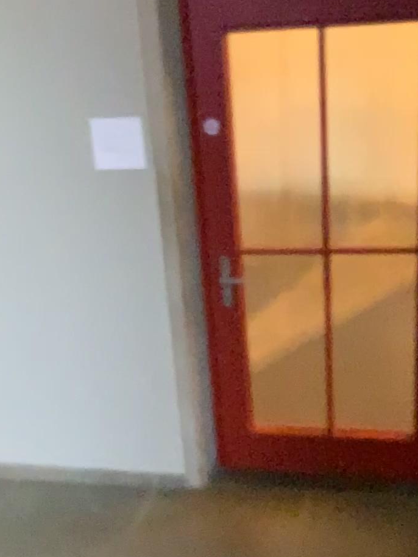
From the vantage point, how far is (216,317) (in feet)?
14.2

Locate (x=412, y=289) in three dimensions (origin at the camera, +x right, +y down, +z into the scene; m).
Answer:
(0.84, 0.05, 4.07)

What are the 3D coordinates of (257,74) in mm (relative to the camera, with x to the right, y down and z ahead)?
(188, -784, 3926)

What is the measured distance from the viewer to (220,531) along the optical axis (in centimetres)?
421

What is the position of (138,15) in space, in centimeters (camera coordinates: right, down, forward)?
(-26, -98, 384)

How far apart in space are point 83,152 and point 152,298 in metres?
0.67

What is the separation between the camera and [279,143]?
13.1 ft

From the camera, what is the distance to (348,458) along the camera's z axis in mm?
4424

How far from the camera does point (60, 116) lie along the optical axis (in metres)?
4.03

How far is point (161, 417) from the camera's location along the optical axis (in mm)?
4432

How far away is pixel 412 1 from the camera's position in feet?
12.2

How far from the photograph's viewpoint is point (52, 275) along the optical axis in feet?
14.1

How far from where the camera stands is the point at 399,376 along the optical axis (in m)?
4.22
